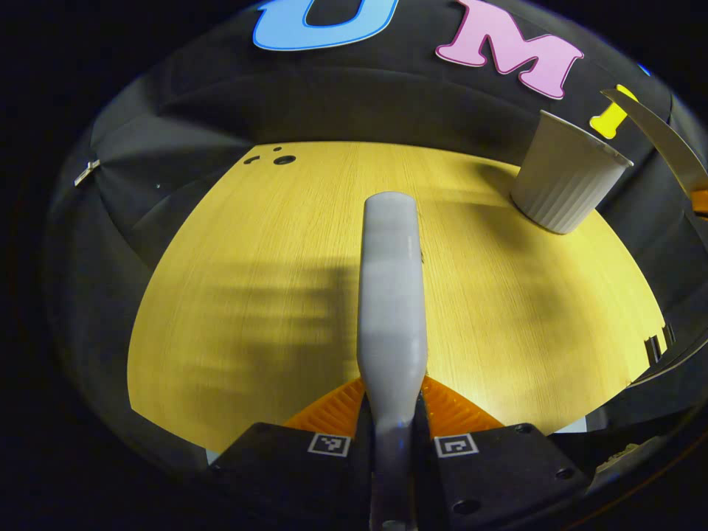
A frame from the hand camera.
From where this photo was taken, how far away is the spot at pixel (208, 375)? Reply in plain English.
In camera coordinates, the spot at pixel (208, 375) has a depth of 0.194 metres.
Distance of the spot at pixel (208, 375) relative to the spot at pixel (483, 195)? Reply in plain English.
The spot at pixel (208, 375) lies at a distance from the spot at pixel (483, 195) of about 0.549 metres.
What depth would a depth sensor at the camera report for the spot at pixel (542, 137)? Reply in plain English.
Along the camera's viewing axis, the spot at pixel (542, 137) is 0.254 metres out.
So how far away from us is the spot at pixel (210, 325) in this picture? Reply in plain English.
The spot at pixel (210, 325) appears at a camera distance of 0.232 metres.
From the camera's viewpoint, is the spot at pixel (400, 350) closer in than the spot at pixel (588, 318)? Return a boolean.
True
